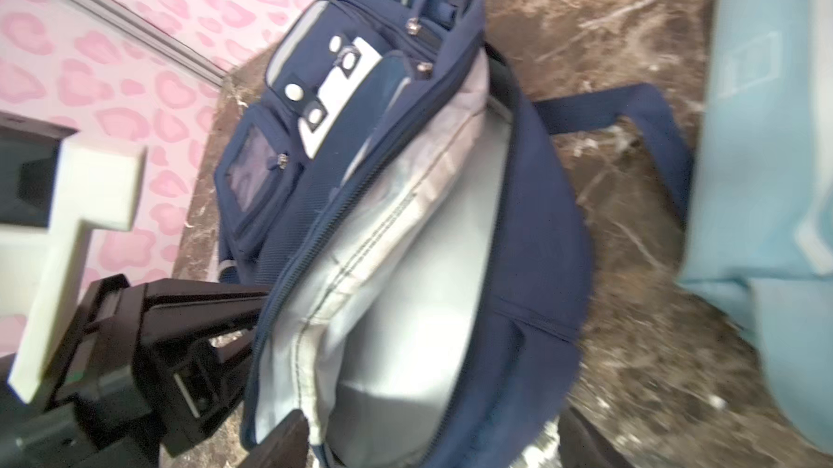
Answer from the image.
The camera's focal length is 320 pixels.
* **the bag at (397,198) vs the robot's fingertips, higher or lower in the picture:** Higher.
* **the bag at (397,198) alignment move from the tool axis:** 1.1 cm left, then 3.9 cm up.
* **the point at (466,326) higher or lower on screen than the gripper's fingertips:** Higher.
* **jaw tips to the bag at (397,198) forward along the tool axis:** 5.5 cm.
